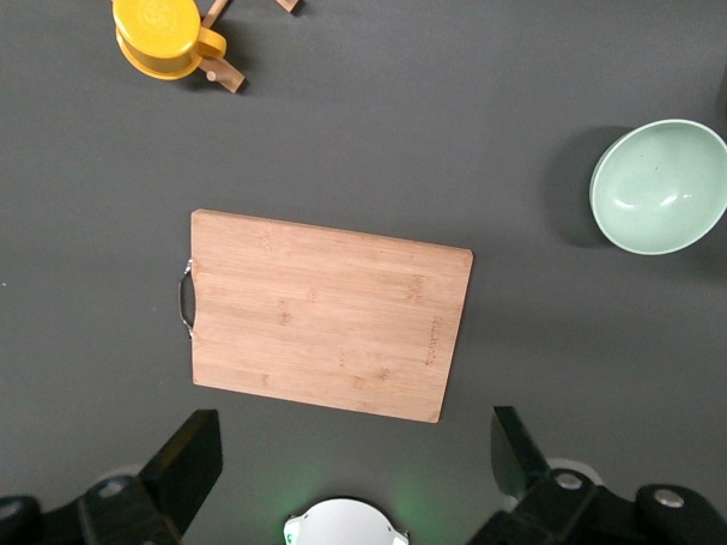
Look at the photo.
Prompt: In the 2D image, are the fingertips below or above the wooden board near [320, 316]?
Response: Below.

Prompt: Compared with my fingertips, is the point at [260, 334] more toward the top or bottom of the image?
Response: Top.

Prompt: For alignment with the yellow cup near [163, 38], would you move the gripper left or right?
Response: left

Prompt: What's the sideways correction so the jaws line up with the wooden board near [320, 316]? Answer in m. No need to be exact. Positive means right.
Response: -0.07

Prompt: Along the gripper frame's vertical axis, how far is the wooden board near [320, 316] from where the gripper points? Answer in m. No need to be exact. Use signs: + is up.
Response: -0.04

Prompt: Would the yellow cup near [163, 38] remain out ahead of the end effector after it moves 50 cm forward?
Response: No.

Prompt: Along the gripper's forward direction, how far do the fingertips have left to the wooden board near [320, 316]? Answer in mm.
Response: 401

